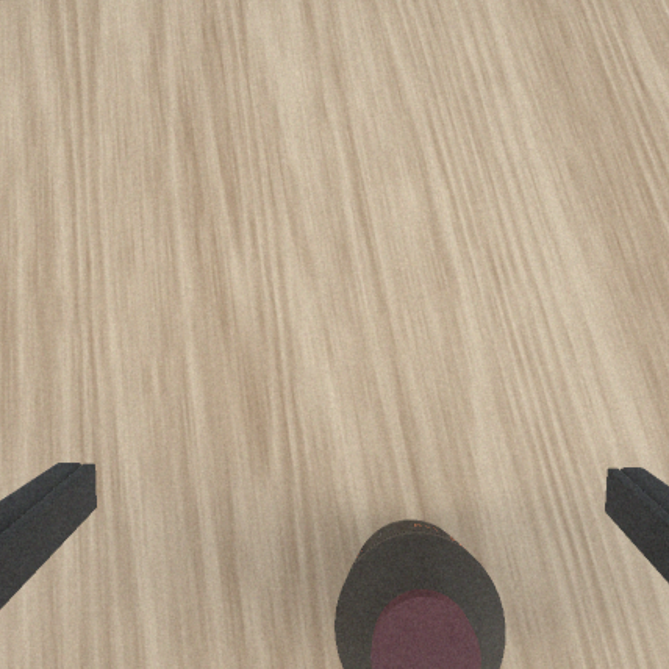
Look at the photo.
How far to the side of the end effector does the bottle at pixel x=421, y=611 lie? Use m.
right: 0.019
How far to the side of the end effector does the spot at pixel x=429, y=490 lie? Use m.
right: 0.036
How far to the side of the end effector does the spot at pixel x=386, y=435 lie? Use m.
right: 0.016
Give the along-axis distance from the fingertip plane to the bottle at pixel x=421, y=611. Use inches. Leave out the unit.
1.5
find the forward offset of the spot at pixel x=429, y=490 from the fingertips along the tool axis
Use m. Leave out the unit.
0.166
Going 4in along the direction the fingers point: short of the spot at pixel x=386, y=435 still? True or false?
True
